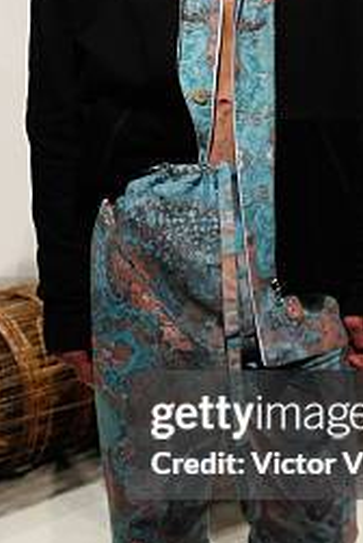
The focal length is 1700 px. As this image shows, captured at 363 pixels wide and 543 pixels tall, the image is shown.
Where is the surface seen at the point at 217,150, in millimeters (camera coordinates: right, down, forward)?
(48, -164, 2294)

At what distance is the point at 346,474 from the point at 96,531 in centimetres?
133

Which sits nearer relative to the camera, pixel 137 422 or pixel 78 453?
pixel 137 422

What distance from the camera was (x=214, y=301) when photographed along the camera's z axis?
2.30 meters

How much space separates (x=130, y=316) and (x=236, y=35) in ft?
1.36

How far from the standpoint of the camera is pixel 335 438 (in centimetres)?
242

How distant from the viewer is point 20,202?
5.05 m

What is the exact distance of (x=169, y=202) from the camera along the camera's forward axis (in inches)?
89.9

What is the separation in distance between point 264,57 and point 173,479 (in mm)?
618

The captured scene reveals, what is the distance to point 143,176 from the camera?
2.30 meters

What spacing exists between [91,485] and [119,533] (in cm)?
139

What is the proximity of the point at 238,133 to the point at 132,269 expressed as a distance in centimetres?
24

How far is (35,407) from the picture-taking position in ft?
12.3

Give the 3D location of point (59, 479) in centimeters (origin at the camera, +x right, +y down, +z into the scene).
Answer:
(-28, 47, 390)

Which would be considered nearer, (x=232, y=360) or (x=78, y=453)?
(x=232, y=360)

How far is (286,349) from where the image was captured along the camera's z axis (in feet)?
7.66

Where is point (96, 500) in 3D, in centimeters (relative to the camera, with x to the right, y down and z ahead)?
(-19, 51, 380)

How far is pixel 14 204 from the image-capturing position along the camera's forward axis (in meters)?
5.05

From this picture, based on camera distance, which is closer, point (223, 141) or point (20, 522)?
point (223, 141)

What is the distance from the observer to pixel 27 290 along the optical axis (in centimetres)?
401

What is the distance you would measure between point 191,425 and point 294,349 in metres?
0.18
